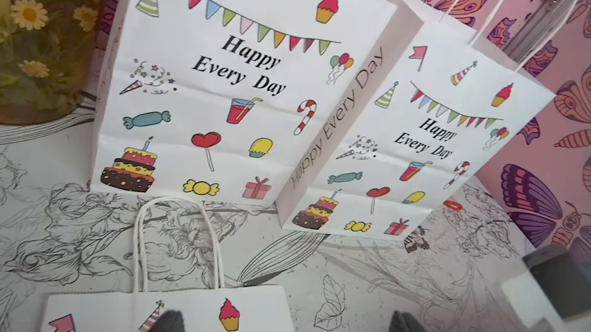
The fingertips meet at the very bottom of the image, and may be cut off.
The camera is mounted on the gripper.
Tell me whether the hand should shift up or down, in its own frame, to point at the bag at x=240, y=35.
up
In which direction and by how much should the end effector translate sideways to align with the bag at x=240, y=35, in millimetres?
41 mm left
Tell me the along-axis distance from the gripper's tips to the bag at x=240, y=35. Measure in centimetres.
22.4 cm
